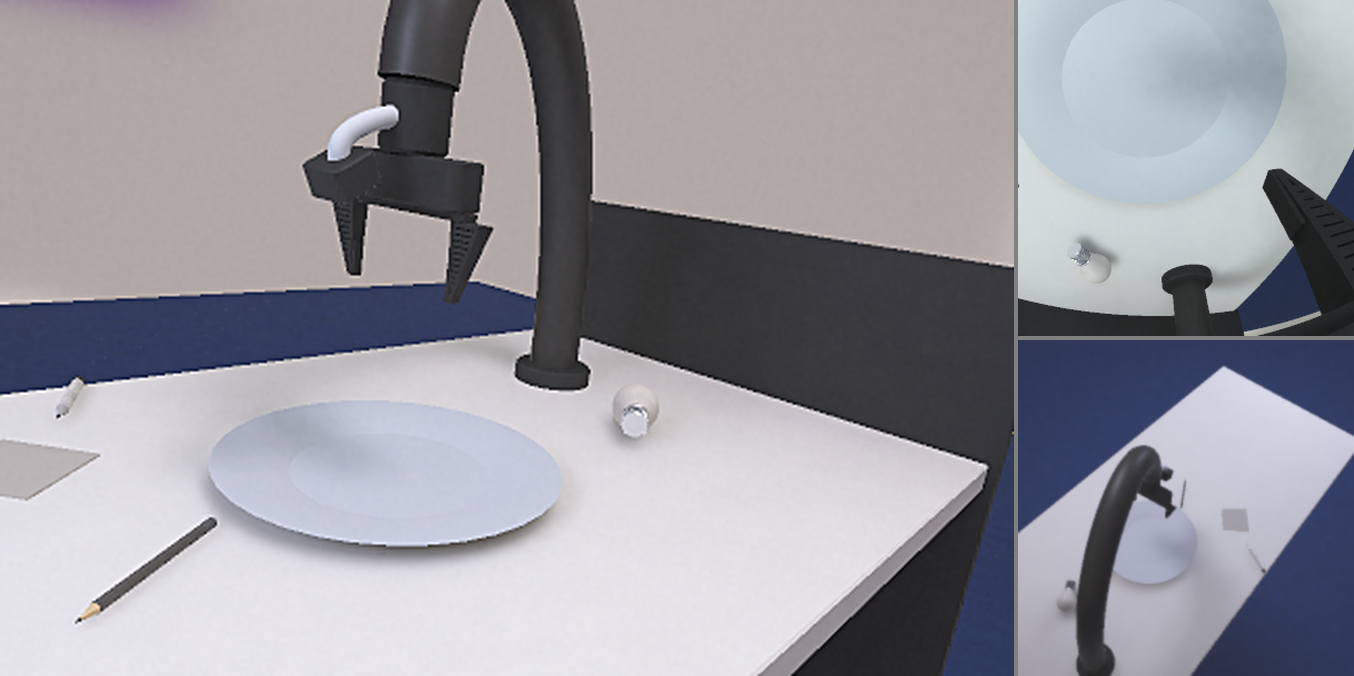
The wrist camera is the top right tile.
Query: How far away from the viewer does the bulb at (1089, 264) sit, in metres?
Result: Maybe 0.313 m.
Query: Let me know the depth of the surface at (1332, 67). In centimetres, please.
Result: 23.3 cm.
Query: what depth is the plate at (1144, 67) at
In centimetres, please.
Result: About 19.9 cm from the camera.
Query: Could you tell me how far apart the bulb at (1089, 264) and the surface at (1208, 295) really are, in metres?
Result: About 0.298 m, straight-line.
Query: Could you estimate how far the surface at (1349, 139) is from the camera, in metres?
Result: That's 0.301 m.
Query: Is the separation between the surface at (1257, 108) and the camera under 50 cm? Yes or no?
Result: Yes
